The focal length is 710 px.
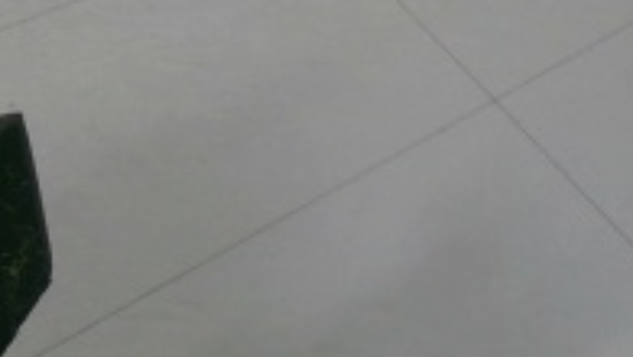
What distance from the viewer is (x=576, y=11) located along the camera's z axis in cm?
21.9

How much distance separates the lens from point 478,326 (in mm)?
161

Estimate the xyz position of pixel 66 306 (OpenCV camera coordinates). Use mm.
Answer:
(-56, 29, 160)

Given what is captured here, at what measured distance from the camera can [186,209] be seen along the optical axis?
0.572 ft

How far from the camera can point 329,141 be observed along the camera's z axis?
0.19 meters

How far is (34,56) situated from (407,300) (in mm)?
121

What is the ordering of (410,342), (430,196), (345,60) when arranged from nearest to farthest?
(410,342) → (430,196) → (345,60)

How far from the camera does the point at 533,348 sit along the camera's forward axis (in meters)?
0.16

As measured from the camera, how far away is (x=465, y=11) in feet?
0.71

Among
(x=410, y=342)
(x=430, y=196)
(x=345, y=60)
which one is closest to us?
(x=410, y=342)

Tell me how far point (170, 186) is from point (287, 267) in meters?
0.04

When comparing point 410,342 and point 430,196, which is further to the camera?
point 430,196

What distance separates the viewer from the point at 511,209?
17.9 centimetres

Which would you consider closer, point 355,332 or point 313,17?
point 355,332

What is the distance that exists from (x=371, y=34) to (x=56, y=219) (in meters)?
0.10

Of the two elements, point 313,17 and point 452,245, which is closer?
point 452,245

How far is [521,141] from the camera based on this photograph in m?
0.19

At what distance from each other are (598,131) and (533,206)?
3.4 cm

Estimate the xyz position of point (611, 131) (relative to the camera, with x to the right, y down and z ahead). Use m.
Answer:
(0.083, -0.013, 0.194)

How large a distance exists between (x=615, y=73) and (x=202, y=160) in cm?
12.3

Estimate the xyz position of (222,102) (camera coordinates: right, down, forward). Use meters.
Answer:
(-0.025, -0.020, 0.192)

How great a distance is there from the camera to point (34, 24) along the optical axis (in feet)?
0.67

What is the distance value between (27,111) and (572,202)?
0.473 ft
